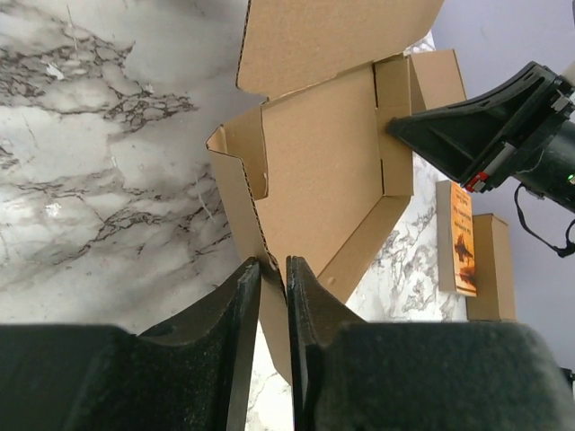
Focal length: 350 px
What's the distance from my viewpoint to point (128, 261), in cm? 21.6 cm
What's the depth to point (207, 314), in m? 0.085 m
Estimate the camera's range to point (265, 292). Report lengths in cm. 15.7 cm
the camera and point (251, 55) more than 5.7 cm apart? Yes
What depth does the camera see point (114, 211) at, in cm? 21.4 cm
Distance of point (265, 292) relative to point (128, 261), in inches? 4.2 in
